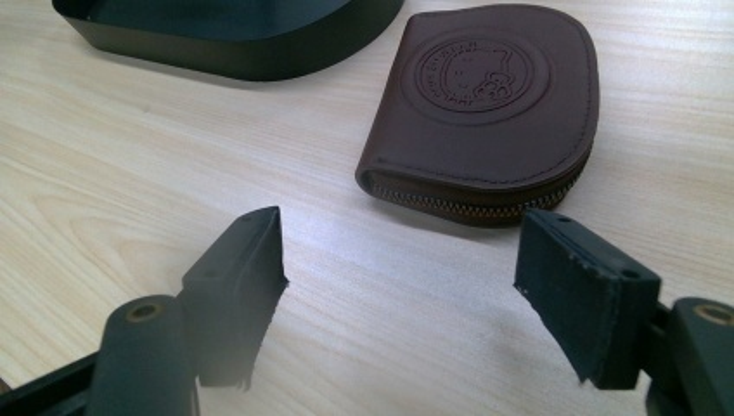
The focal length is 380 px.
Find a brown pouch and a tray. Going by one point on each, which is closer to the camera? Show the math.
Brown pouch: pixel (478, 148), depth ~ 13.7 cm
Tray: pixel (231, 28), depth ~ 26.2 cm
Compare the depths: 13.7 < 26.2
Closer to the camera: brown pouch
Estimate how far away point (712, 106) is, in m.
0.156
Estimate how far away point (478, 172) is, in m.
0.132
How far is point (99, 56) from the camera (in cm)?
28.7
